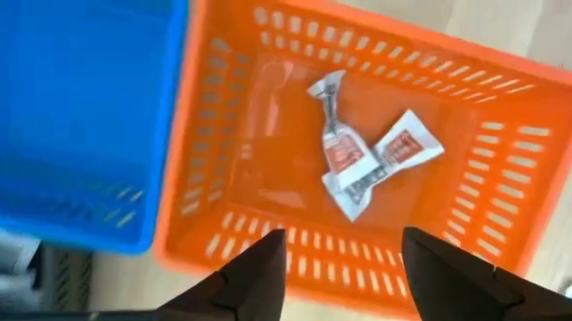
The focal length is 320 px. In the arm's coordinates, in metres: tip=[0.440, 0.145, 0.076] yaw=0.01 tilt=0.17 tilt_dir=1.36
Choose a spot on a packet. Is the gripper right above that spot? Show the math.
Packet: pixel (352, 162)
Where the gripper would land: (326, 193)
Gap right in the picture ≈ 0.012 m
Gap up in the picture ≈ 0.019 m
Picture right, in the arm's axes = (cos(yaw), sin(yaw)) = (cos(0.01), sin(0.01)) = (1.000, 0.010)
Picture up, in the arm's axes = (-sin(yaw), cos(yaw)) = (-0.010, 1.000)
Move = gap right × picture right + gap up × picture up = 0.012 × (1.000, 0.010) + 0.019 × (-0.010, 1.000) = (0.012, 0.019) m
New position = tip + move = (0.440, 0.145) + (0.012, 0.019) = (0.452, 0.164) m
Distance to move = √(0.012² + 0.019²) = 0.022 m
Lined up (within 0.02 m)? 0.022 ≥ 0.02, so no
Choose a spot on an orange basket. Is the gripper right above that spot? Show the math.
Orange basket: pixel (505, 108)
Where the gripper would land: (326, 193)
Gap right in the picture ≈ 0.082 m
Gap up in the picture ≈ 0.045 m
Picture right, in the arm's axes = (cos(yaw), sin(yaw)) = (cos(0.01), sin(0.01)) = (1.000, 0.010)
Picture up, in the arm's axes = (-sin(yaw), cos(yaw)) = (-0.010, 1.000)
Move = gap right × picture right + gap up × picture up = 0.082 × (1.000, 0.010) + 0.045 × (-0.010, 1.000) = (0.082, 0.046) m
New position = tip + move = (0.440, 0.145) + (0.082, 0.046) = (0.522, 0.191) m
Distance to move = √(0.082² + 0.046²) = 0.094 m
Lined up (within 0.02 m)? 0.094 ≥ 0.02, so no
